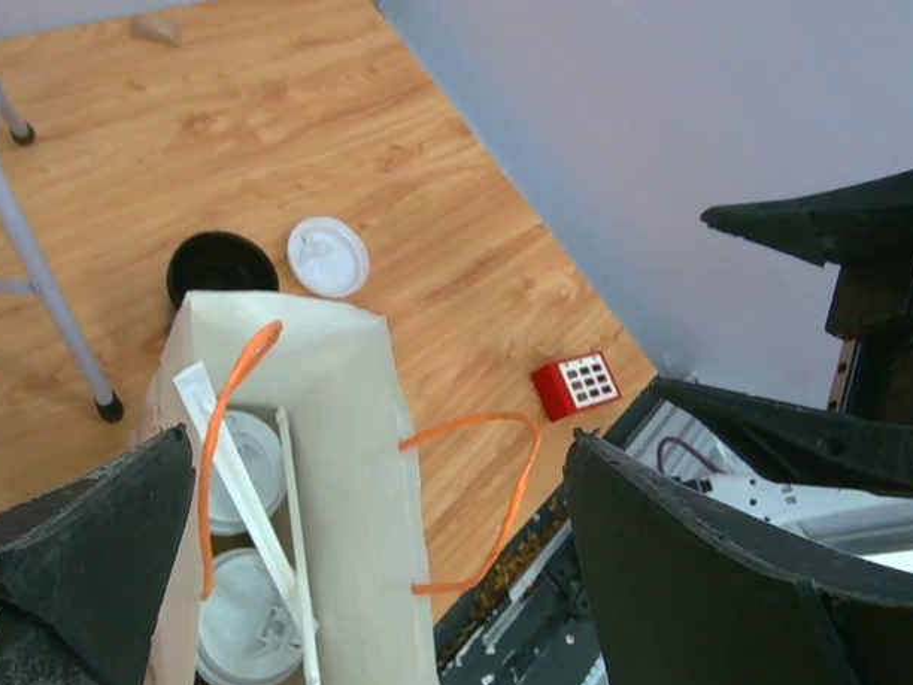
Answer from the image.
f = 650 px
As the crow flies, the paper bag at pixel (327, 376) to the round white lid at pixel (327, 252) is 30.5 centimetres.
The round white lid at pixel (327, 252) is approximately 9.3 centimetres in width.
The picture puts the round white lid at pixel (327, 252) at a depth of 69.8 centimetres.
